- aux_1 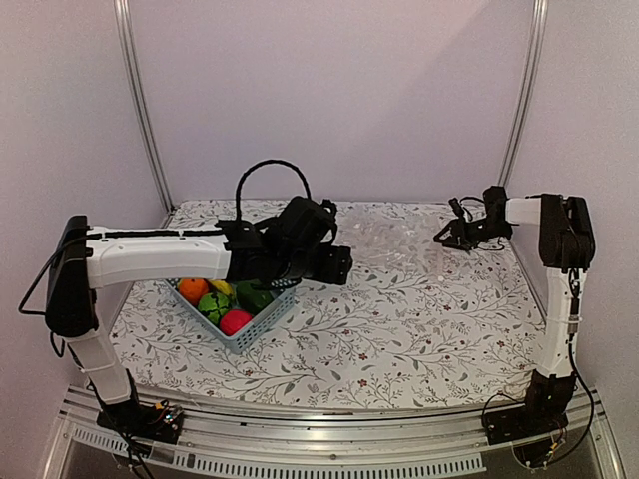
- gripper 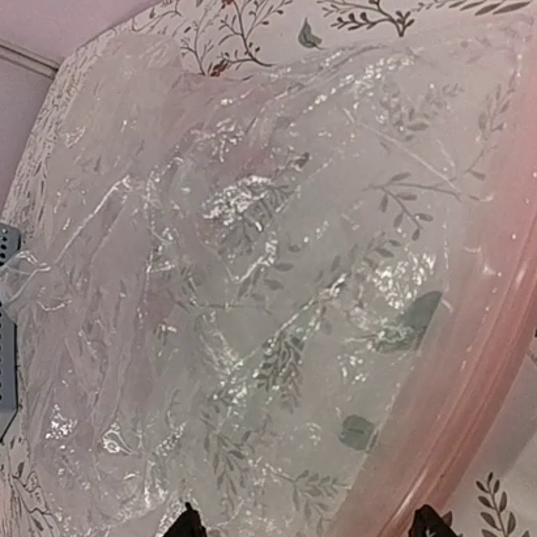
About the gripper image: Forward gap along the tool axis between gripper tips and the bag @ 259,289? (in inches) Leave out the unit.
4.1

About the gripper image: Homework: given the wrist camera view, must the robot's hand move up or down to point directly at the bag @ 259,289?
up

